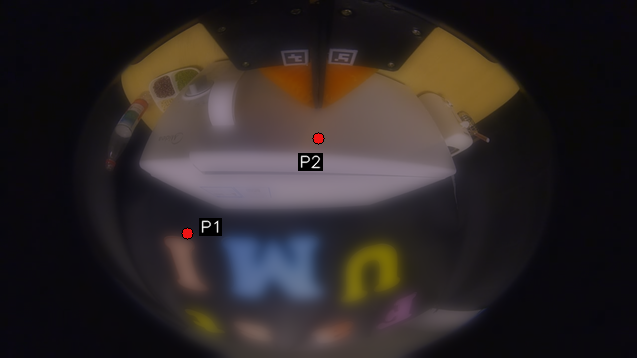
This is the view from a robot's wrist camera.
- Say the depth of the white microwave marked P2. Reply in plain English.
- 119 mm.
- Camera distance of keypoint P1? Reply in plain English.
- Around 404 mm.
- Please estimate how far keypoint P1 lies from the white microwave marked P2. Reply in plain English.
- It comes to 596 mm.
